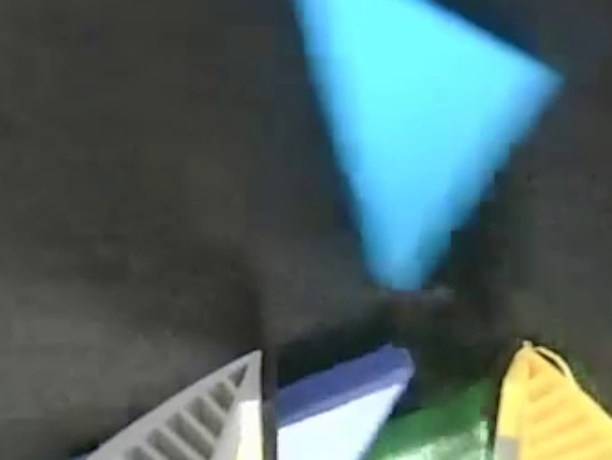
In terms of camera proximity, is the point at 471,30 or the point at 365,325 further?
the point at 365,325

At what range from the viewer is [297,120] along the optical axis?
10.7cm

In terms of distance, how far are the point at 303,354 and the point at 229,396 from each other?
1.4 cm

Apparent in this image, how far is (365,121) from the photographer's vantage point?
0.344 feet

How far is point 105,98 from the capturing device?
0.102 m

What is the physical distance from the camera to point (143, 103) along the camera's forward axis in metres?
0.103

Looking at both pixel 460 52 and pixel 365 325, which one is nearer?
pixel 460 52

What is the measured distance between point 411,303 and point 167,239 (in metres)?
0.037

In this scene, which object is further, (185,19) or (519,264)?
(519,264)

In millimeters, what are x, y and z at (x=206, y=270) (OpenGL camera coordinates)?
(-14, -6, -114)

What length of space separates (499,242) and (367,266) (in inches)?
0.75

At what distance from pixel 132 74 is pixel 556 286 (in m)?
0.068

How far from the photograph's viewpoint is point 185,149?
0.106 metres

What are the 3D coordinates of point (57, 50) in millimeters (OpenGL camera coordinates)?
(-29, 21, -99)

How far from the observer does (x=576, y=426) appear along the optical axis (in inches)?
4.17

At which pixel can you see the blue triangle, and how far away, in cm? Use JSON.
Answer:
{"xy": [416, 116], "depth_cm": 10.5}

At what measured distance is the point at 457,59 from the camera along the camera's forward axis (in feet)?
0.331

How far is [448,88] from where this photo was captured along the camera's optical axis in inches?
4.05
